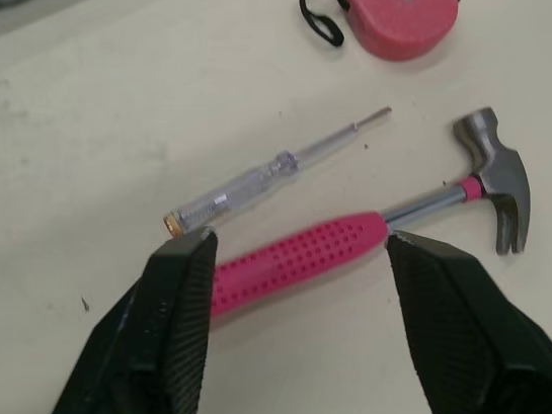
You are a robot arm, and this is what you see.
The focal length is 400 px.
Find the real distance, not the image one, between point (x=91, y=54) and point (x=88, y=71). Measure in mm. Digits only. 9
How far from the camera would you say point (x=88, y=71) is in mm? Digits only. 200
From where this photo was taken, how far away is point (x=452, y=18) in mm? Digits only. 207
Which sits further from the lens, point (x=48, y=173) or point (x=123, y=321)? point (x=48, y=173)
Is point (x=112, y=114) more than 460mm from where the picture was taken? no
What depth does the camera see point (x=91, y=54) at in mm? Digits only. 201
